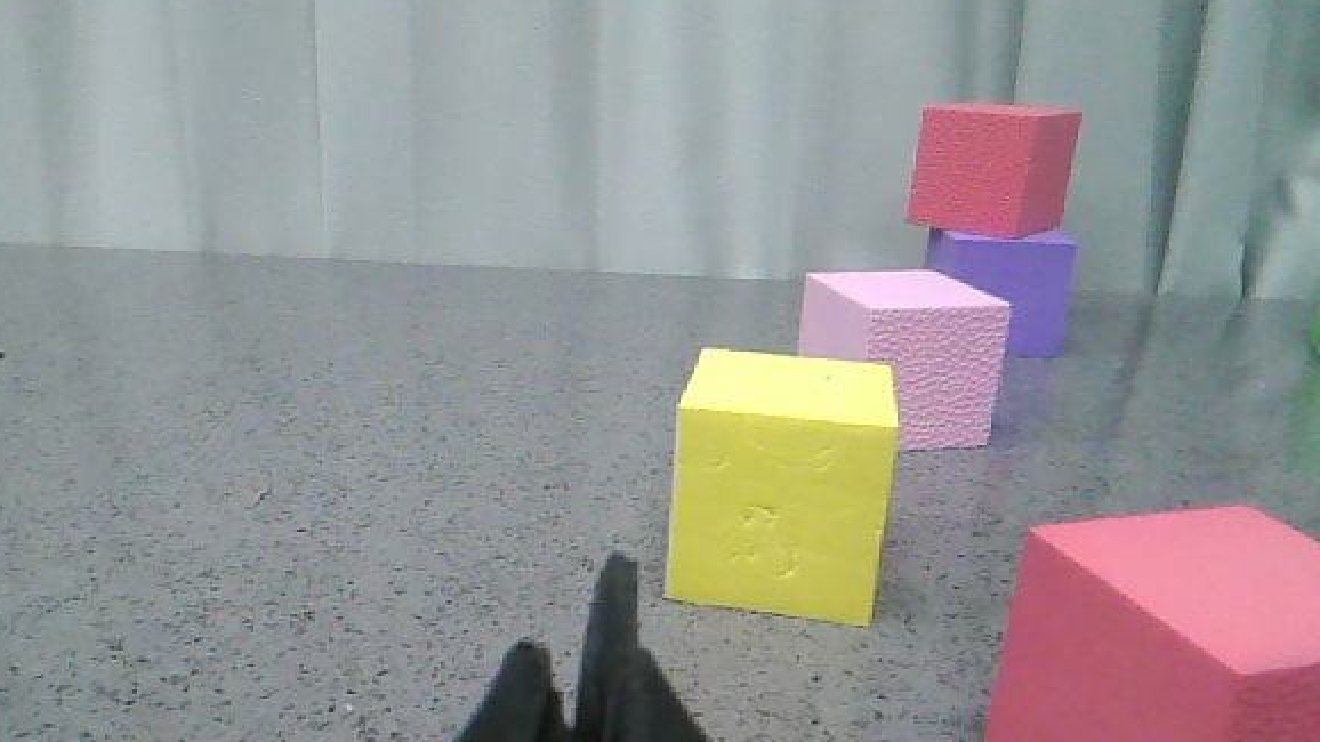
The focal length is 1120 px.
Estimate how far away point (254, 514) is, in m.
0.380
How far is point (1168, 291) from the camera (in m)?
0.738
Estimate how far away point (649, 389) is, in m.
0.524
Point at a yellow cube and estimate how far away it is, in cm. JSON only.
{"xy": [784, 437], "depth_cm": 30.7}
